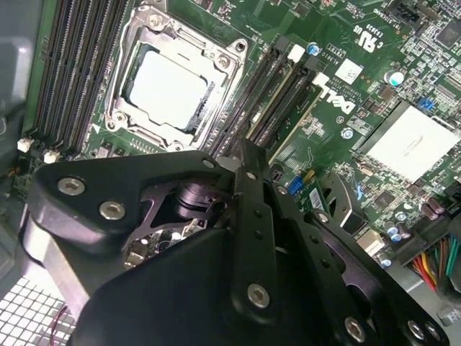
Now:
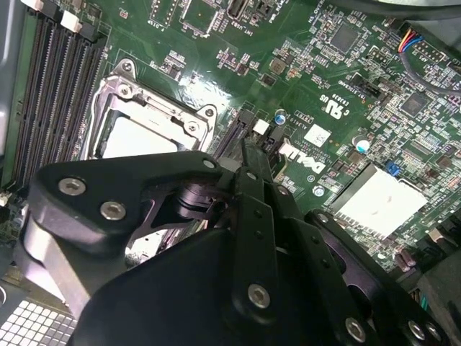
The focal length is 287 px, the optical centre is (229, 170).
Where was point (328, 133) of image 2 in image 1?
[359, 69]
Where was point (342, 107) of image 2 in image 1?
[376, 38]
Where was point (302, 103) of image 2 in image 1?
[335, 35]
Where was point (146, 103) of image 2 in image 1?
[177, 36]
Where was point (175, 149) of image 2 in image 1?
[204, 86]
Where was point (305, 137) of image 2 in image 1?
[336, 73]
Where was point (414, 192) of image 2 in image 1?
[446, 131]
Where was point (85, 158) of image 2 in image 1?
[110, 101]
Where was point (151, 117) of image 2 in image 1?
[181, 51]
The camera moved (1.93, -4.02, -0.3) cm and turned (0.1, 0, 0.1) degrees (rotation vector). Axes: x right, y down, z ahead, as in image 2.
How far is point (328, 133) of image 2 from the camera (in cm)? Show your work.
Same point in image 1: (359, 69)
Lens distortion: small
Corrected for the turn = (359, 69) rotated by (-0.1, 0, -0.1) degrees = (359, 69)
Disparity in y = 69 - 133 = -64 px
Pixels from centre = 69 - 170 = -101 px
Depth = (focal length * move down - pixels from centre * move ahead) / disparity = (287 * (-4.02) - (-101) * (-0.3)) / (-64) = (-1153.74 - 30.3) / (-64) = -1184.04 / (-64) = 18.5 cm
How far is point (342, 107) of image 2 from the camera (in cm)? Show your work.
Same point in image 1: (376, 38)
Lens distortion: small
Corrected for the turn = (376, 38) rotated by (-0.1, 0, -0.1) degrees = (376, 38)
Disparity in y = 38 - 107 = -69 px
Pixels from centre = 38 - 170 = -132 px
Depth = (focal length * move down - pixels from centre * move ahead) / disparity = (287 * (-4.02) - (-132) * (-0.3)) / (-69) = (-1153.74 - 39.6) / (-69) = -1193.34 / (-69) = 17.3 cm
